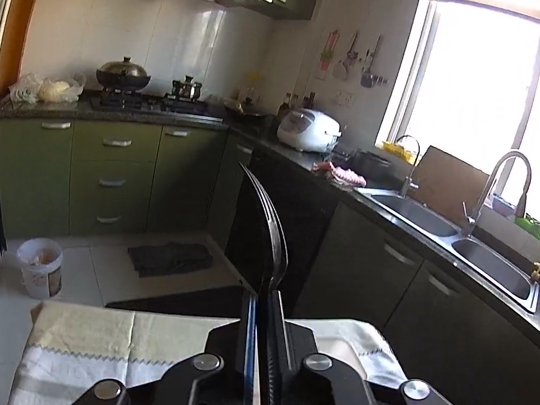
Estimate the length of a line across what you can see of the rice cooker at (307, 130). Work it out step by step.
True span ≈ 32.1 cm
Edge pixels: (281, 118), (336, 144)
Span in the image = √((336 - 281)² + (144 - 118)²) = 61 px
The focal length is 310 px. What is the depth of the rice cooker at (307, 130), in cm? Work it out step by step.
Distance from the camera = focal length × true span / span in the image = 310 × 32.1 / 61 = 163.1 cm
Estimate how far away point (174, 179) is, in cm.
171.3
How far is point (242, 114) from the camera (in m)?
1.778
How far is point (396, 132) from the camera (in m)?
1.595
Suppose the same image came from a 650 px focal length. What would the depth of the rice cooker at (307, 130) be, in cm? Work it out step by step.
Distance from the camera = focal length × true span / span in the image = 650 × 32.1 / 61 = 342.0 cm
